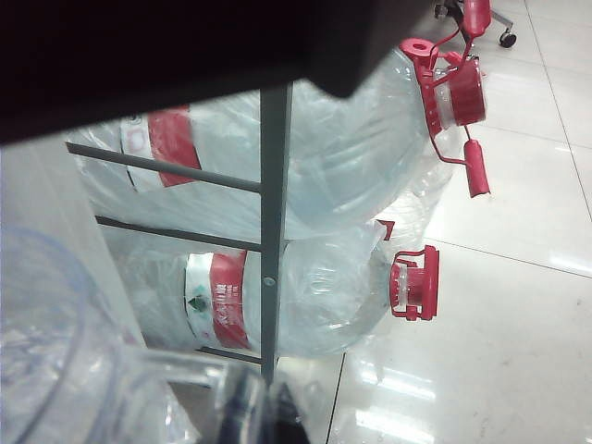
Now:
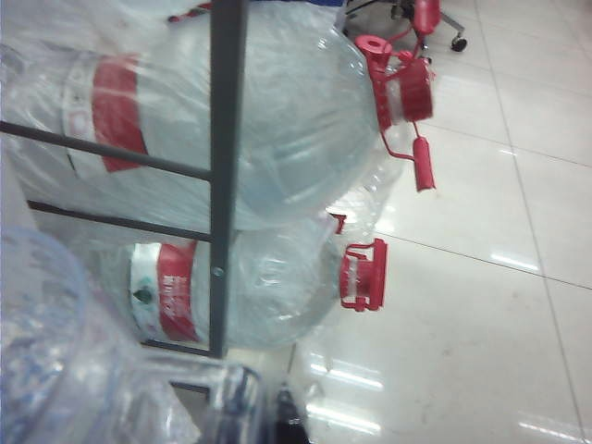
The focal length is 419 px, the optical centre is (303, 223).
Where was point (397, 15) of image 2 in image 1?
[441, 14]
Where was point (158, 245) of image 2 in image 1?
[211, 255]
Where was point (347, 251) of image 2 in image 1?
[396, 258]
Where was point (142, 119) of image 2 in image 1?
[196, 136]
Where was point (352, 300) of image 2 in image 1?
[403, 308]
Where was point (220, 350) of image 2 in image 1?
[271, 358]
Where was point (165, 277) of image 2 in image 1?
[217, 286]
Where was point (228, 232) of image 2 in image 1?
[278, 242]
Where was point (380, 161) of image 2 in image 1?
[430, 166]
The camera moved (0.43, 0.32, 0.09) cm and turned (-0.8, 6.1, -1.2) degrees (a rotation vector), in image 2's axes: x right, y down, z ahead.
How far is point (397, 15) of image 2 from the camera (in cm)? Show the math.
Match in image 1: (441, 14)
Lens distortion: small
With the camera's turn undone = (441, 14) rotated by (0.8, -6.1, 1.2) degrees = (398, 15)
Disparity in x = 398 - 397 = 1 px, too small to triangulate
Depth by eye ≈ 188.9 cm
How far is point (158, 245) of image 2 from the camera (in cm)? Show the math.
Match in image 1: (211, 255)
Lens distortion: small
With the camera's turn undone = (211, 255) rotated by (0.8, -6.1, 1.2) degrees = (162, 248)
Disparity in x = 162 - 158 = 4 px, too small to triangulate
Depth by eye ≈ 62.8 cm
